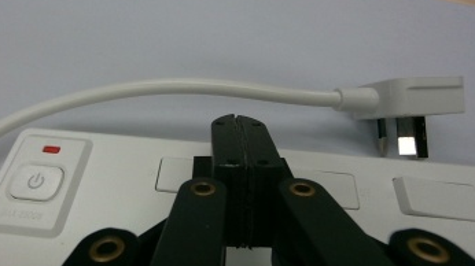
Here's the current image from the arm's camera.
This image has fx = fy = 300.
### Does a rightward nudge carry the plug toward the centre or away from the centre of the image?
away from the centre

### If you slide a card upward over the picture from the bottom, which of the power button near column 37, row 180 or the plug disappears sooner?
the power button

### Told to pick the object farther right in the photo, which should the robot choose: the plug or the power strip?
the plug

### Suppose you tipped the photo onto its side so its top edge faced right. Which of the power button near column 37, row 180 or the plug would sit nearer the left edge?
the power button

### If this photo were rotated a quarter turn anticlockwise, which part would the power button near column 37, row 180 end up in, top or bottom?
bottom

